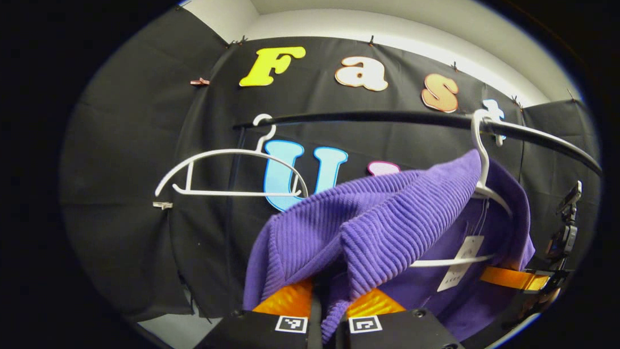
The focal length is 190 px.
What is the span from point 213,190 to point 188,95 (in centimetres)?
62.2

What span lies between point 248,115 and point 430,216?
2.723 feet

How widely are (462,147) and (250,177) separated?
3.052ft

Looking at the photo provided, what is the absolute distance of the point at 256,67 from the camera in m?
0.767

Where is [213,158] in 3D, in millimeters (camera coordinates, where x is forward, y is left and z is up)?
(782, 465, 92)

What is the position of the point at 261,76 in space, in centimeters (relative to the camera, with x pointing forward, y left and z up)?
(75.7, 25.1, 54.7)

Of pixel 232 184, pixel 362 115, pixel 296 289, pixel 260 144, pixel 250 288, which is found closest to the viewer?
pixel 296 289

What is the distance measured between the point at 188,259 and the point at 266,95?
110.0cm

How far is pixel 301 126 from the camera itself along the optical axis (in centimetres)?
71.6

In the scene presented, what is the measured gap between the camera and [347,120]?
0.237 metres

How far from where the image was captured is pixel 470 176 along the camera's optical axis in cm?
9.6

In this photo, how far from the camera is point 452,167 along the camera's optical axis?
0.106 metres

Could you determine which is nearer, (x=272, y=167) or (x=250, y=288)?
(x=250, y=288)

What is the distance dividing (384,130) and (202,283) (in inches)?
53.29

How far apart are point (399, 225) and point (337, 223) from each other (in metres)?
0.044

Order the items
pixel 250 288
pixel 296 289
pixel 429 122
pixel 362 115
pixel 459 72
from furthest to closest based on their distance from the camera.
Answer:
pixel 459 72 → pixel 362 115 → pixel 429 122 → pixel 250 288 → pixel 296 289

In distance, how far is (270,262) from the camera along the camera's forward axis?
0.358ft

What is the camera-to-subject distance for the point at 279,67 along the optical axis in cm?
74.4

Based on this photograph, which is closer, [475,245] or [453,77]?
[475,245]

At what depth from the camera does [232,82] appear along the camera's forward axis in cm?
78.8

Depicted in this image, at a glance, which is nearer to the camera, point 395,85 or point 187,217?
point 395,85

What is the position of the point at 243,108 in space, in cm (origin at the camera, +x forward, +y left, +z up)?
(76.3, 31.8, 35.1)

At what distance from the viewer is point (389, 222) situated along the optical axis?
0.285ft
